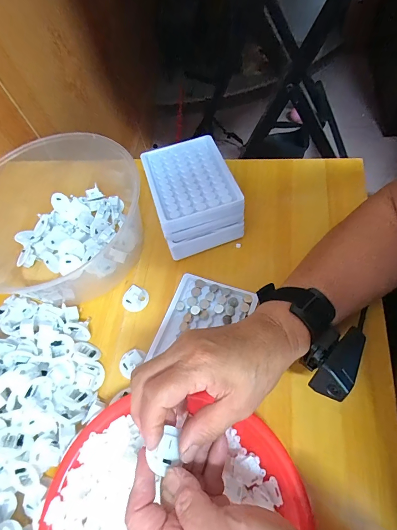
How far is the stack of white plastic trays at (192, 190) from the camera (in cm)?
41.5
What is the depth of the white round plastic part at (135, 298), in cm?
39.6
